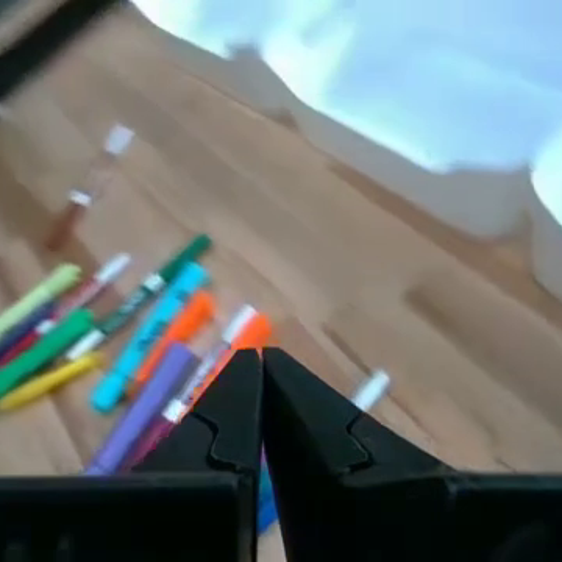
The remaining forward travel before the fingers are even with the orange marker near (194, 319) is 22.0 cm.
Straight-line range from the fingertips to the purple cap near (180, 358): 22.4 cm.
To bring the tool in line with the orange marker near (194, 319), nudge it left.
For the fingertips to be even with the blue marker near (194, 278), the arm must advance 24.3 cm.
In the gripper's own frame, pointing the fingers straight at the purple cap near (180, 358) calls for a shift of 3.3 cm left and 10.6 cm down.
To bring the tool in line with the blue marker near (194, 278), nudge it left.
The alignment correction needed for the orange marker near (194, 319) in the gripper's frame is 2.5 cm left and 9.0 cm down.
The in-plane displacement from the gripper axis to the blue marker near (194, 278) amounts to 2.6 cm left and 6.9 cm down.
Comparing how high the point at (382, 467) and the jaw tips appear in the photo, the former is lower.
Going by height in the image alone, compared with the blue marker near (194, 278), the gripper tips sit lower.
